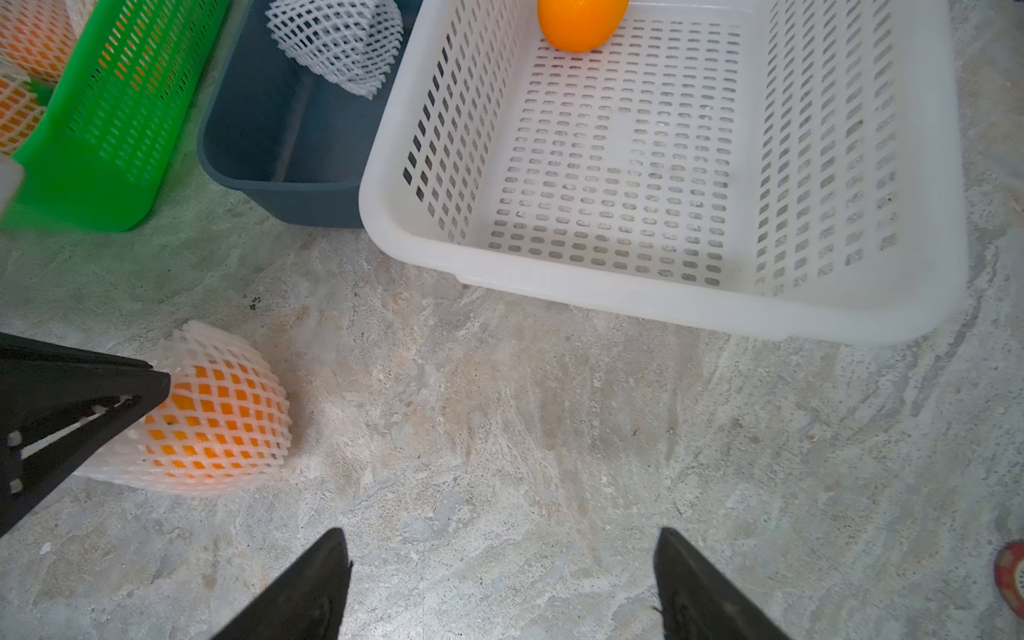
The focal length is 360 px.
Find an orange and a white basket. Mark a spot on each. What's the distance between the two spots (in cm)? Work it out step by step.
Orange: pixel (577, 23), depth ≈ 29.1 cm
White basket: pixel (712, 174), depth ≈ 27.6 cm
Difference across the image ≈ 15.7 cm
Depth difference = 29.1 - 27.6 = 1.5 cm
Distance = sqrt(difference across the image^2 + depth difference^2) = sqrt(15.7^2 + 1.5^2) = 15.8 cm
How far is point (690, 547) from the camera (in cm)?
8.4
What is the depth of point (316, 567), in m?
0.077
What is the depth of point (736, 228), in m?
0.261
